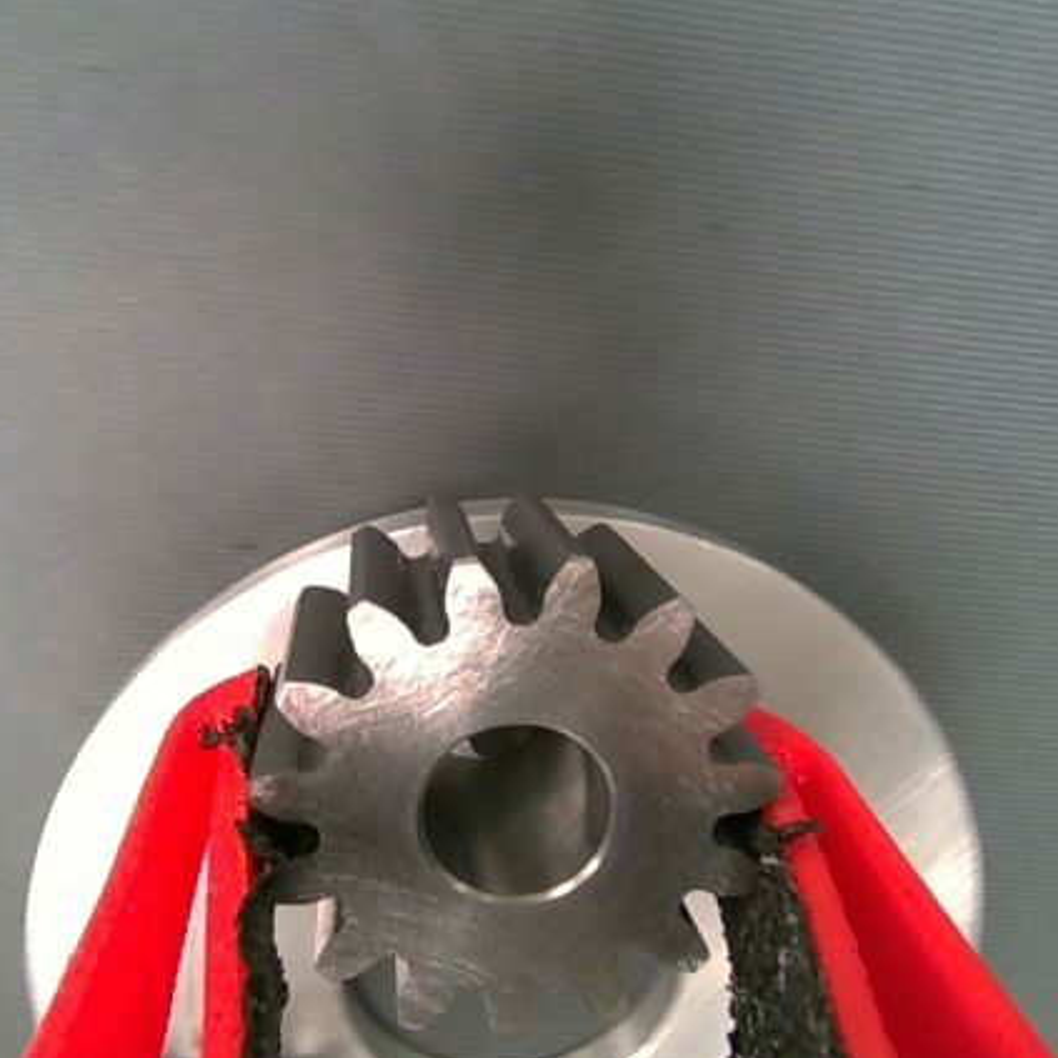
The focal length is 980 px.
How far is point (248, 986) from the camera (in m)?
0.068
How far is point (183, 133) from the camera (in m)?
0.116
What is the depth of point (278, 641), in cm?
12.3
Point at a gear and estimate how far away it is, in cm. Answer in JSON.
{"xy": [518, 659], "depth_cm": 7.3}
